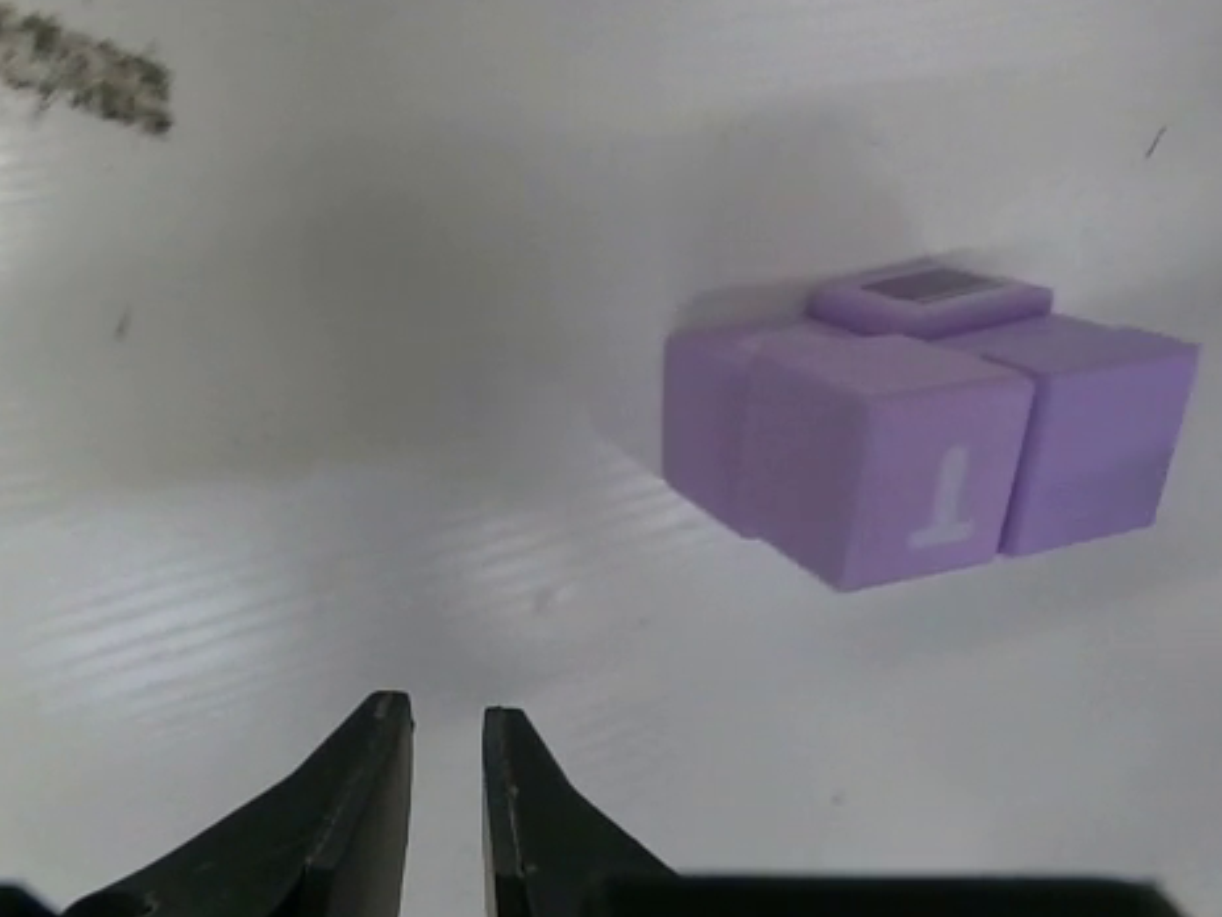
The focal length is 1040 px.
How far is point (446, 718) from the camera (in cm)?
21.2
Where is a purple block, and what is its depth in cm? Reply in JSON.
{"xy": [1110, 404], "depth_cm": 15.2}
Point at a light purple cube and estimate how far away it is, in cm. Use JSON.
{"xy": [865, 451], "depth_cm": 14.3}
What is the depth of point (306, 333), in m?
0.17
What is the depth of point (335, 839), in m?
0.09
